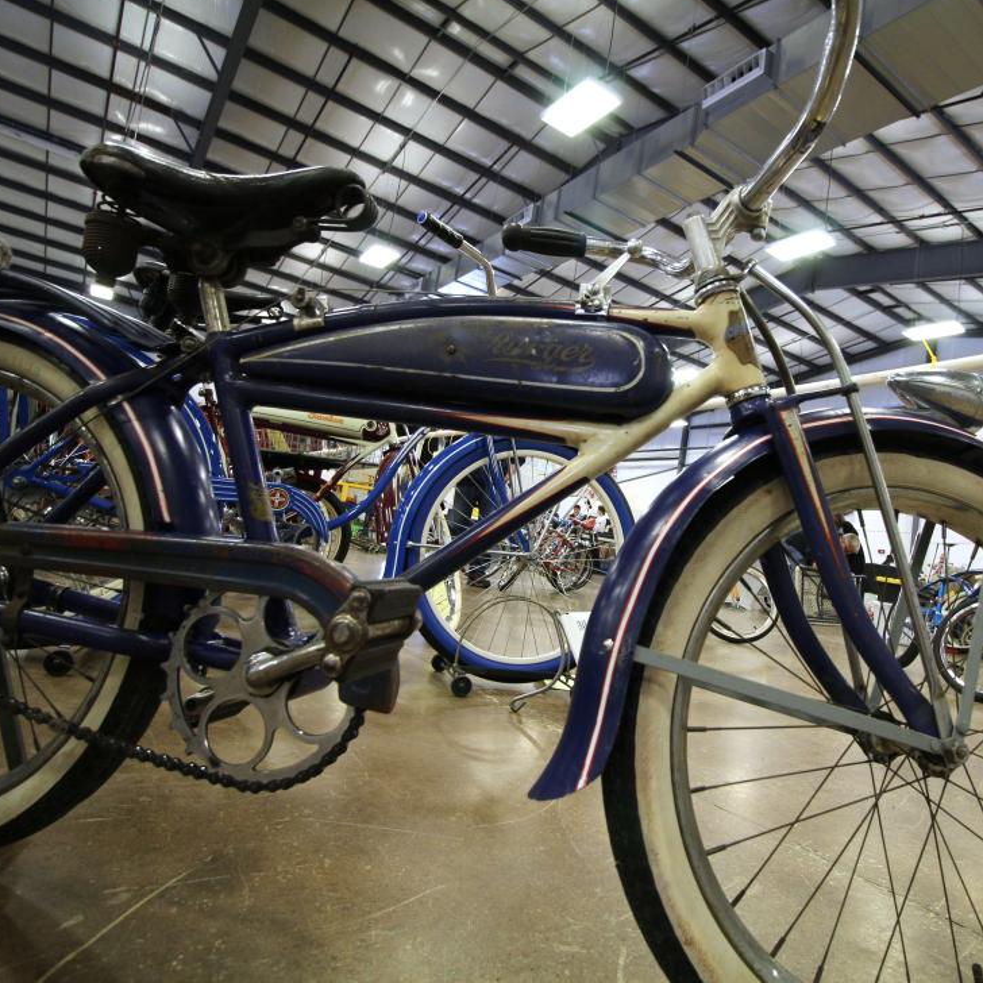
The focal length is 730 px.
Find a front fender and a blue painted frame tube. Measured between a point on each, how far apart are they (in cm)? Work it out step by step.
Front fender: pixel (665, 540), depth ≈ 73.0 cm
Blue painted frame tube: pixel (80, 633), depth ≈ 86.2 cm
Difference across the image ≈ 67.3 cm
Depth difference = 86.2 − 73.0 = 13.2 cm
Straight-line distance = √(difference across the image² + depth difference²) = √(67.3² + 13.2²) = 68.6 cm
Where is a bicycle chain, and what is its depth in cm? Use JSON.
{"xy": [149, 752], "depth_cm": 81.8}
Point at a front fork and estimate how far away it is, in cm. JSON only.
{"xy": [835, 585], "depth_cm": 80.4}
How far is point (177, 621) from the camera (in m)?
0.90
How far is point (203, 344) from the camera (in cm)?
91.8
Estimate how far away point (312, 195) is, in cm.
89.6
